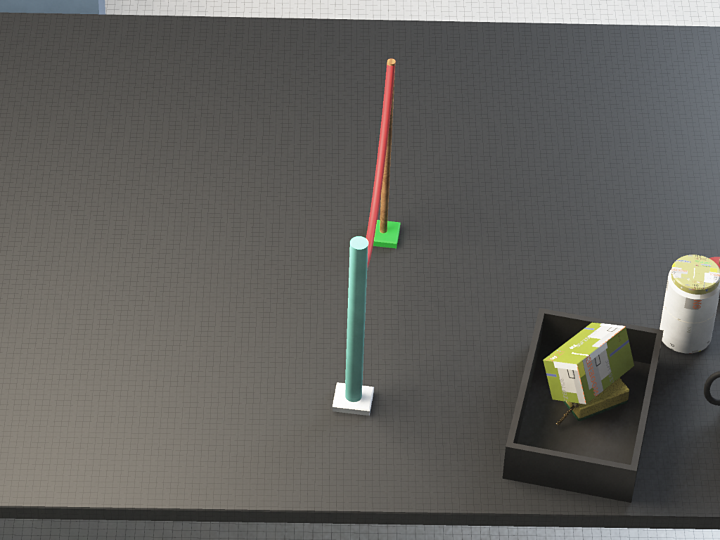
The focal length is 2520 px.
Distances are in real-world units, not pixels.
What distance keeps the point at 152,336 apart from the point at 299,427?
0.304 m

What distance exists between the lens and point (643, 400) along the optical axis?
12.760 feet

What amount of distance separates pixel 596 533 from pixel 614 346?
885 mm

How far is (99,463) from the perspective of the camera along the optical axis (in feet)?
12.689

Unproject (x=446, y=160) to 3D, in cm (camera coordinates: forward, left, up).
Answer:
(437.1, -15.0, 18.9)

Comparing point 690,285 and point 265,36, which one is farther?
point 265,36

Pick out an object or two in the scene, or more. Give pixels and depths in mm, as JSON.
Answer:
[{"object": "jar", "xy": [690, 304], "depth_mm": 3977}]

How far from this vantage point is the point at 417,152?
4.383 m

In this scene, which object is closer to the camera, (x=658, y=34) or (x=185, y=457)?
(x=185, y=457)

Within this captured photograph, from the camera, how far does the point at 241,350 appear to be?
4.042 metres

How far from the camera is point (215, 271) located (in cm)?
416.7

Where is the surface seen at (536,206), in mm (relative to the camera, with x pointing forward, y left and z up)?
(4297, -301, 108)

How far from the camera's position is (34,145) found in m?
4.369

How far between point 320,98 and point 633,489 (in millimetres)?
1025

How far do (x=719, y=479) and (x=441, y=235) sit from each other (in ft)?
2.201

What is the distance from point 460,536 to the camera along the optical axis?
15.471 feet

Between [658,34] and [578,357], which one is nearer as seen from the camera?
[578,357]

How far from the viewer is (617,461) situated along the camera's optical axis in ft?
12.779
